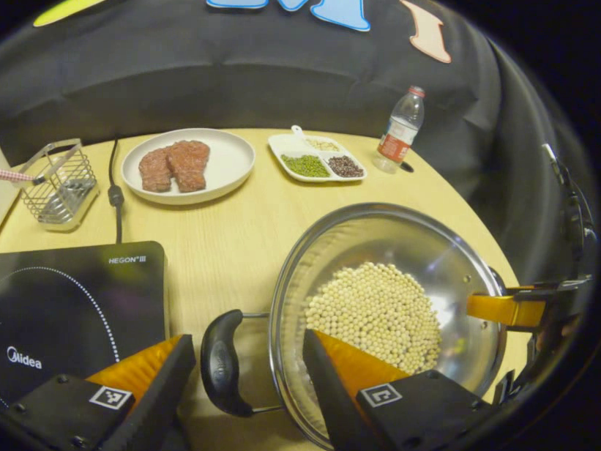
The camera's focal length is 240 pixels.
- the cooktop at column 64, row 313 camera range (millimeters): 97
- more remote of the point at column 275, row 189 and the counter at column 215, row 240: point at column 275, row 189
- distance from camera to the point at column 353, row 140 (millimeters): 551
